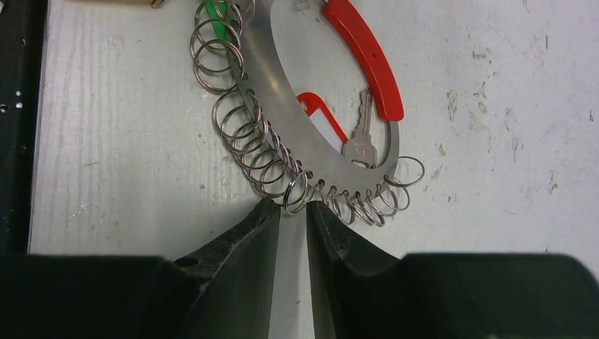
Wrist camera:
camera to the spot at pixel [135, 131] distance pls Its depth is about 5.1in.
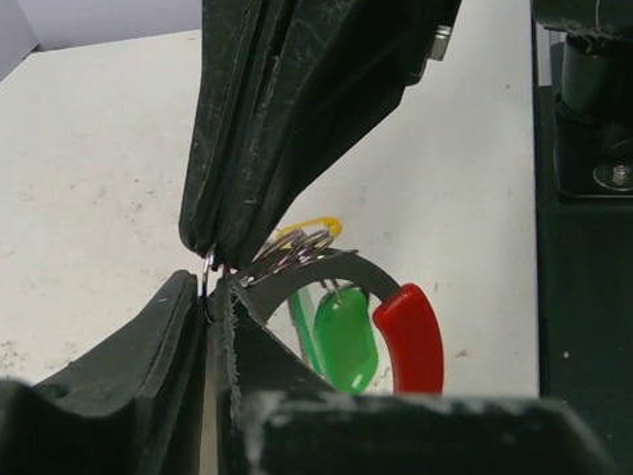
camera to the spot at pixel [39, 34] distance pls Its depth is about 34.9in.
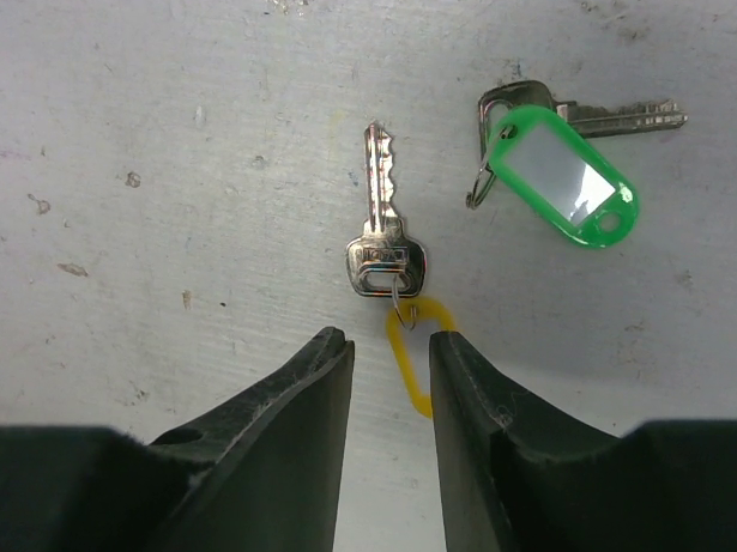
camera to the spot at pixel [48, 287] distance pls Its depth is about 7.6in.
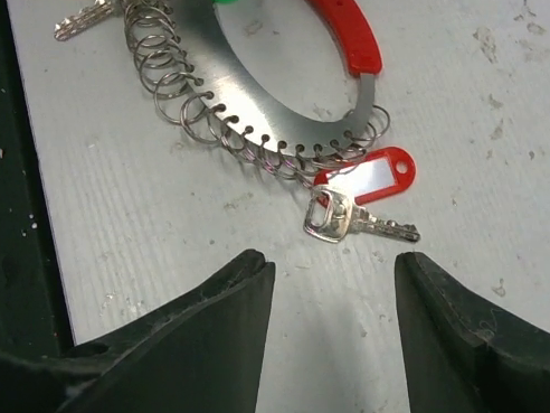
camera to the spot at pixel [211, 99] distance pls Its depth is about 8.8in.
